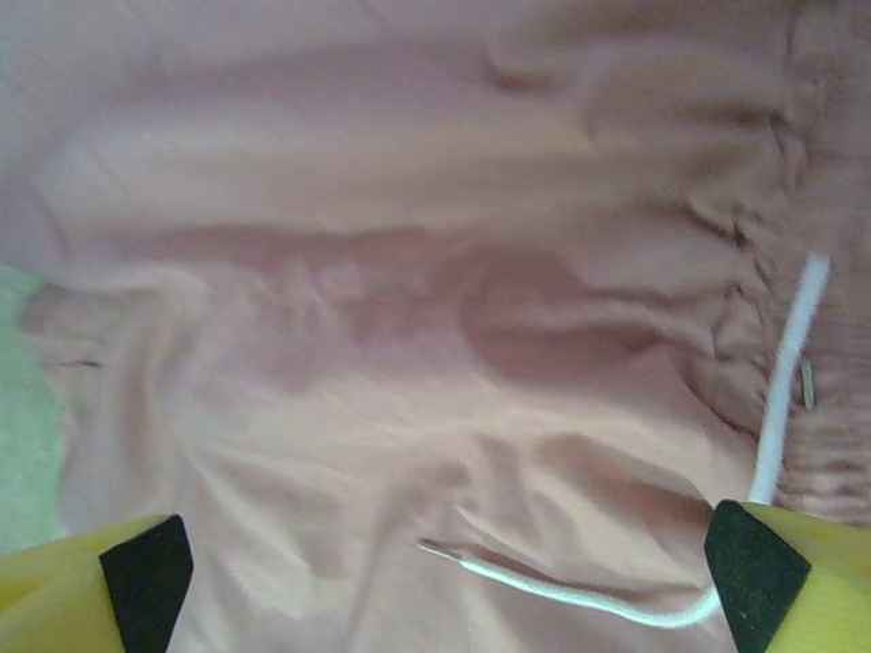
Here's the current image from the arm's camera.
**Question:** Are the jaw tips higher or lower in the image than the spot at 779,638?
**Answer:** Higher.

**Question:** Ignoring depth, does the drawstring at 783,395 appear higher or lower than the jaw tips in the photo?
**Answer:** Higher.

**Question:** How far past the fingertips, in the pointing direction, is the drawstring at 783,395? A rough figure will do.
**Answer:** 7 cm.

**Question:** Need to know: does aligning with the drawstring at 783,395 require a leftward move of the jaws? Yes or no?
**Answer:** No.

